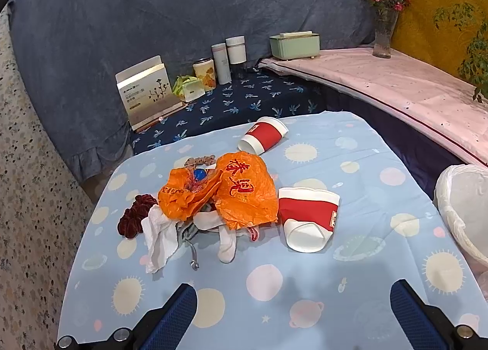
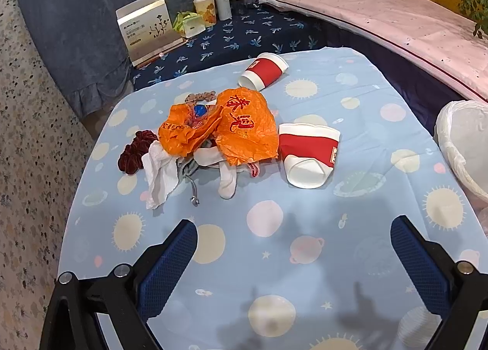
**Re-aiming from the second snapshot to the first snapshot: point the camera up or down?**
up

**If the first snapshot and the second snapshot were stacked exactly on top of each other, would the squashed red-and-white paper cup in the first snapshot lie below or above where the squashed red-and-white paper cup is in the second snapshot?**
below

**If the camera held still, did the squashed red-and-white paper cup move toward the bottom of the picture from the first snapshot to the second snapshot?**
no

